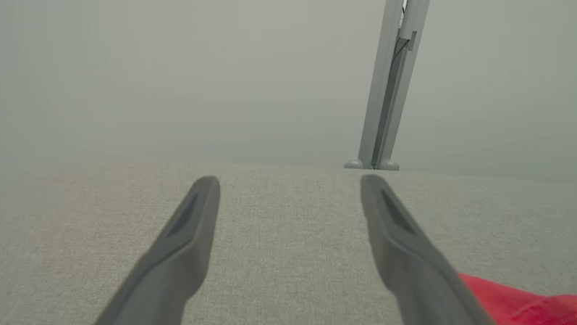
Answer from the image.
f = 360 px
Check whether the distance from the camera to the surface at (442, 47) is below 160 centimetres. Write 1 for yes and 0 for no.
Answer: 1
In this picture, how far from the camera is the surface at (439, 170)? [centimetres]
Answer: Roughly 76.4 centimetres.
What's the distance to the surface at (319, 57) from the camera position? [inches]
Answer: Roughly 26.1 inches.
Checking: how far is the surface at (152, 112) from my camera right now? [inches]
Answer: Roughly 28.6 inches.
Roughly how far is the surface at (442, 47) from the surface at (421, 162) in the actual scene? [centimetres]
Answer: Roughly 24.1 centimetres.
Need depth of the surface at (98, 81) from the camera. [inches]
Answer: Roughly 27.6 inches.
